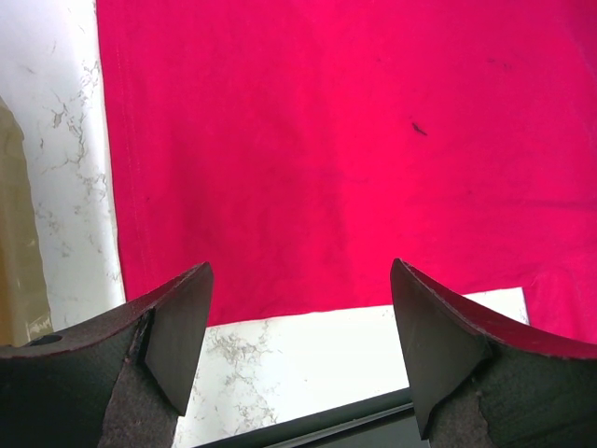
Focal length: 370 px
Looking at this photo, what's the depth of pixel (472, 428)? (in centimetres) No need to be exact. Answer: 8 centimetres
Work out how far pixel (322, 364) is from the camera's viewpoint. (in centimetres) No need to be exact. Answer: 34 centimetres
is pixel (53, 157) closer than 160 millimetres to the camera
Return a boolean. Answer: False
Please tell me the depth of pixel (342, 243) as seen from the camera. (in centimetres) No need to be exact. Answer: 34 centimetres
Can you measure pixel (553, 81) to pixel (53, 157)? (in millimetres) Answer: 514 millimetres
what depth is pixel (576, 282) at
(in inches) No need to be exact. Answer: 17 inches
